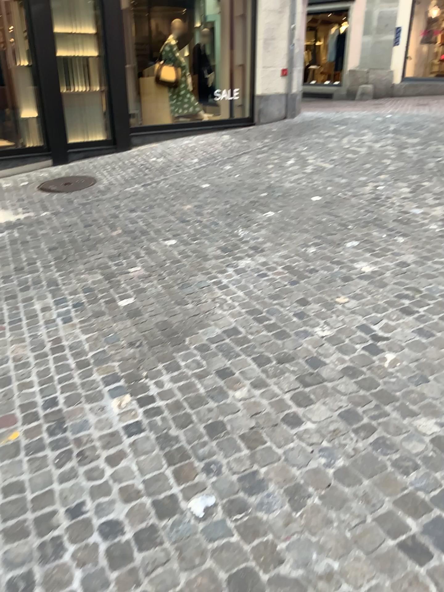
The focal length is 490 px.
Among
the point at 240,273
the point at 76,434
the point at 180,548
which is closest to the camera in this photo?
the point at 180,548

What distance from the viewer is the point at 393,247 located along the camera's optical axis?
3588mm

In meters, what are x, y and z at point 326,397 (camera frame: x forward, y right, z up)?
(2.18, 0.46, -0.48)

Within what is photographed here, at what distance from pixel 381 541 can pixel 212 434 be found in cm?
76

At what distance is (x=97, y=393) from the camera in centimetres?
238

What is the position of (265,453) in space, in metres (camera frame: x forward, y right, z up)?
(1.92, 0.17, -0.64)

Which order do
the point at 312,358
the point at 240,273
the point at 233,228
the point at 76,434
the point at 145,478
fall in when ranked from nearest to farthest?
the point at 145,478 → the point at 76,434 → the point at 312,358 → the point at 240,273 → the point at 233,228

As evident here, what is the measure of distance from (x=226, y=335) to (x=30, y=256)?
7.42 feet

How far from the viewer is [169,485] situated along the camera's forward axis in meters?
1.82

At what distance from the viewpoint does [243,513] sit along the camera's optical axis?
1676 millimetres

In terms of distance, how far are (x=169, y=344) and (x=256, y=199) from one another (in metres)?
2.65

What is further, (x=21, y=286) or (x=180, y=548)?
(x=21, y=286)

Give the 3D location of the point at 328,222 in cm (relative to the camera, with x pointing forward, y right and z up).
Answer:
(422, 92, 58)

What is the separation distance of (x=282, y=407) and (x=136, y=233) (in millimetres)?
2743

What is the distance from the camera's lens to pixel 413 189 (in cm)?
475

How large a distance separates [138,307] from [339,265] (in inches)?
55.0

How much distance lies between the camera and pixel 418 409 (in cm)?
205

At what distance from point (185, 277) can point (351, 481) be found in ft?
6.68

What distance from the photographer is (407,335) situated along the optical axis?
253 centimetres

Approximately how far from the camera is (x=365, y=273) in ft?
10.6

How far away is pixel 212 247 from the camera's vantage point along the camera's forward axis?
396 centimetres

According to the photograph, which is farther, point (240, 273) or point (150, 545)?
point (240, 273)

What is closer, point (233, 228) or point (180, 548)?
point (180, 548)
